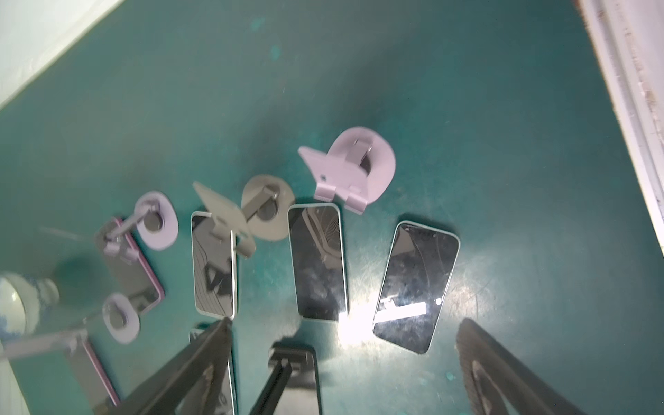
Question: Which object has the greater depth, the point at (234, 96) or the phone located at (416, 283)?
Answer: The point at (234, 96).

Question: how far away is the black stand located at (294, 366) from the camera in this shot
Give it in cm.
Answer: About 31.4 cm.

Question: Depth estimate for the point at (101, 267), please. Give it in cm.
Answer: About 42.6 cm.

Question: How far is the point at (328, 396) from where the picture was taken? Give it in cm.
Answer: About 33.2 cm.

Question: How distant is the phone located at (416, 283) from the black stand located at (294, 366)? Give it in cm.
Answer: About 19.5 cm.

Question: How far does the camera sit from the point at (544, 181)? Give it in cm.
Answer: About 24.3 cm.

Question: Estimate depth: the point at (270, 39). Give it in cm.
Answer: About 30.4 cm.

Question: What is the depth value of the point at (235, 21)? Give it in cm.
Answer: About 31.4 cm.

